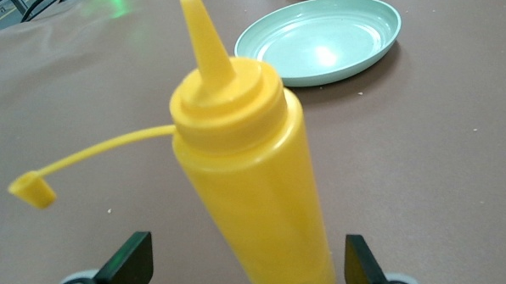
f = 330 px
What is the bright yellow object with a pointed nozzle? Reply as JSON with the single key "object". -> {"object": "squeeze bottle"}
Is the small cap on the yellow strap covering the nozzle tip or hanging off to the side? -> The cap is off the nozzle and hanging out to the side on its strap.
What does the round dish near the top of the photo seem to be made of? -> It seems to be made of smooth, glossy plastic.
